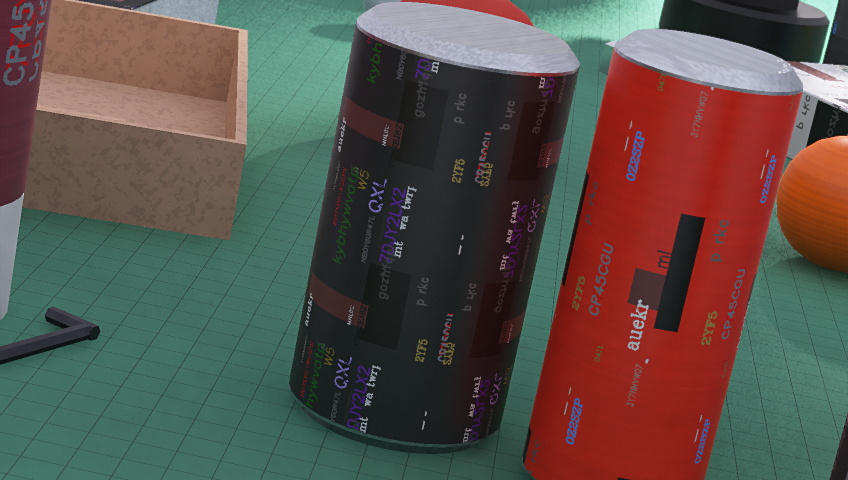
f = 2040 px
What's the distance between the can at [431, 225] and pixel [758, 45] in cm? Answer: 79.3 cm.
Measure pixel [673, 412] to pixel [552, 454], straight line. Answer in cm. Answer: 3.7 cm.
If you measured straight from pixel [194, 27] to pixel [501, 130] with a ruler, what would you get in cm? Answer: 39.6 cm.
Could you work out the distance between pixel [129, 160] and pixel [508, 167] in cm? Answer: 21.8 cm.
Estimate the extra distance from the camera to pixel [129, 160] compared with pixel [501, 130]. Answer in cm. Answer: 17.9 cm.
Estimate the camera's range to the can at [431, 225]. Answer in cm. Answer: 57.3 cm.
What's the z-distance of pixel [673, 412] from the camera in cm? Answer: 56.5 cm.
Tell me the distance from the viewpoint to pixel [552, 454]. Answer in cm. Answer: 57.8 cm.
